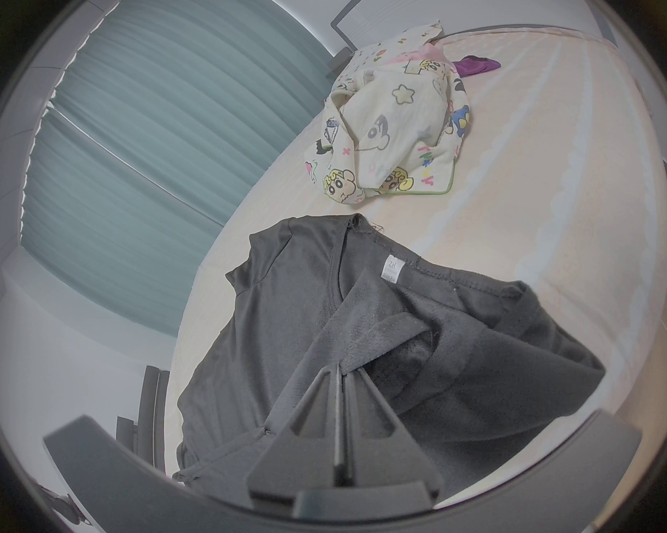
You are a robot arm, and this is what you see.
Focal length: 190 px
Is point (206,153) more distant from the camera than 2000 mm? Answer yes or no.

no

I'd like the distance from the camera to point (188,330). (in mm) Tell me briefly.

Point (188,330) sits 590 mm from the camera.

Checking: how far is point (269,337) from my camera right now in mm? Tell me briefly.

Point (269,337) appears at a camera distance of 203 mm.

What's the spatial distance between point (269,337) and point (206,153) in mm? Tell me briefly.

Measured in 3D, the distance from point (269,337) to point (206,153) is 1593 mm.

